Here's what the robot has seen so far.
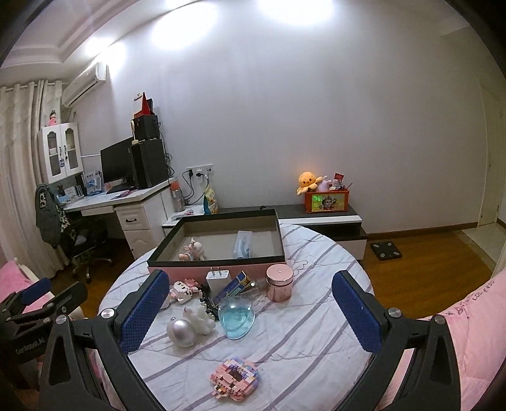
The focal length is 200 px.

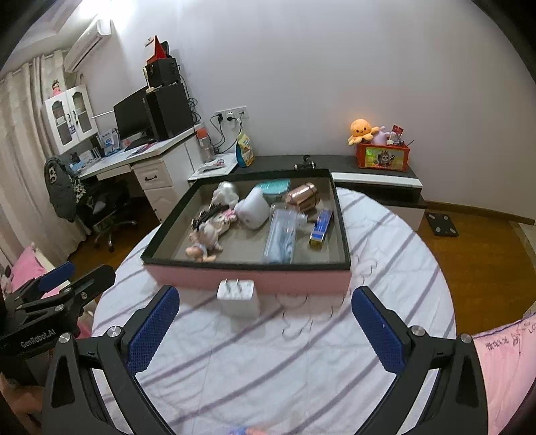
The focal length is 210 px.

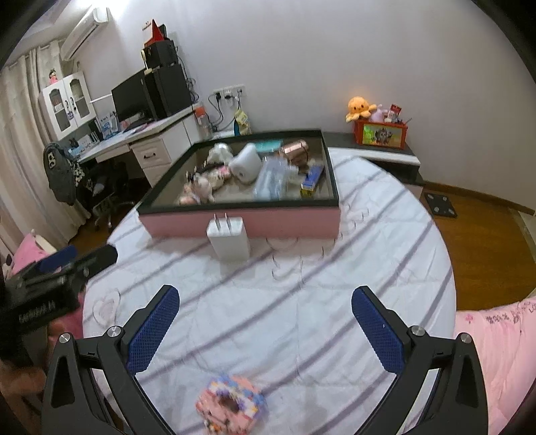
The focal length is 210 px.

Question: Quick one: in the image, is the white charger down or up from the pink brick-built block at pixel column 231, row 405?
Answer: Up.

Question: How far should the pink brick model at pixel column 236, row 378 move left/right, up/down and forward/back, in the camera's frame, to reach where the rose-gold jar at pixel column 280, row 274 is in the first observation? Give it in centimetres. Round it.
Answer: 7 centimetres right / 10 centimetres up / 13 centimetres forward.

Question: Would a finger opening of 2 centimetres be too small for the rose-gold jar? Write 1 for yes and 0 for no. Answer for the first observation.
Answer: 1

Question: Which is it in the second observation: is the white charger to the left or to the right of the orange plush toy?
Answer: Left.

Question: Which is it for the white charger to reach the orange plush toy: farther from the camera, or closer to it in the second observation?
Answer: Farther.

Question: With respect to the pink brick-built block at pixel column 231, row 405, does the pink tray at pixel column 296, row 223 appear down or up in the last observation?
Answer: Up.

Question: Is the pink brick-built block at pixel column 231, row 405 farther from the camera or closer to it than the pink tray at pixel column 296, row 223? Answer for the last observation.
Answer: Closer.

